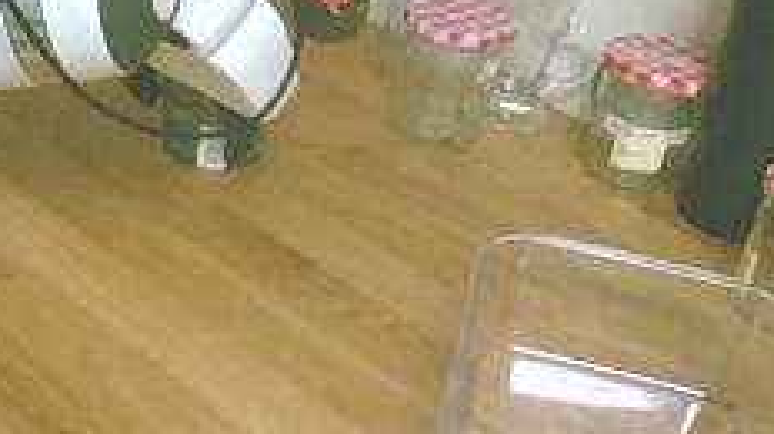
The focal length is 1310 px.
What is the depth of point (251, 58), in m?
0.748
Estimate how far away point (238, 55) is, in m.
0.743
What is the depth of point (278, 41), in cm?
75.7
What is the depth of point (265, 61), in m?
0.756
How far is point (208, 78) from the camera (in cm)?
79.4
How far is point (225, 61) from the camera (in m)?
0.742
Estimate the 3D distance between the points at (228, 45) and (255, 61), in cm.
1.9
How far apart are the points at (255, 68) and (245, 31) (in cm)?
2.2
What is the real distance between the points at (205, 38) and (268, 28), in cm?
4.8
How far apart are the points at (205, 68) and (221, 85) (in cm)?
1.4
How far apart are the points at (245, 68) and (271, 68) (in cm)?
2.2
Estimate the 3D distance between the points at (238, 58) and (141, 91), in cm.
19.1
